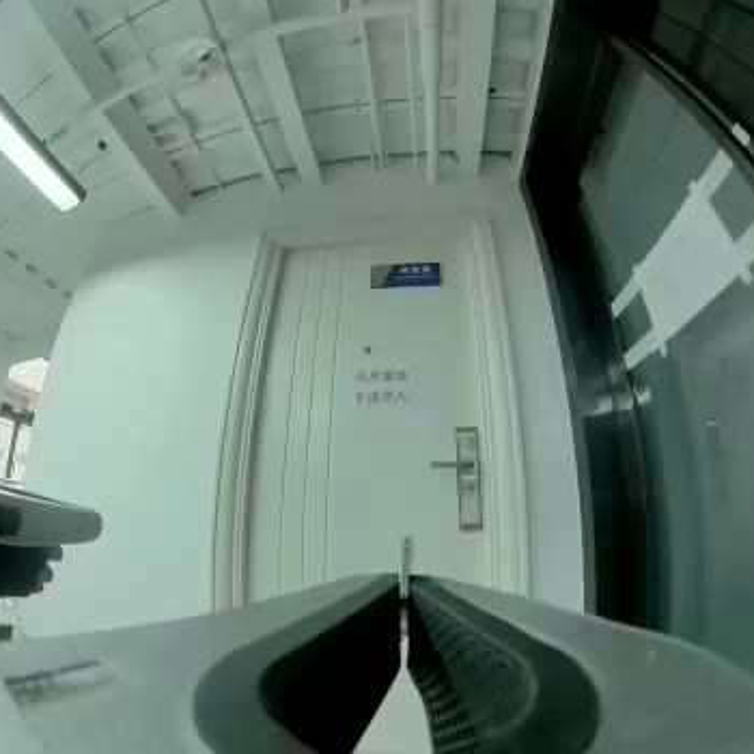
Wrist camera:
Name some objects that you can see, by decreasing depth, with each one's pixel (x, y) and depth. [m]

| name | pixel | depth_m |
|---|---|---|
| blue door sign | [408, 274] | 1.300 |
| white paper sign | [397, 391] | 1.153 |

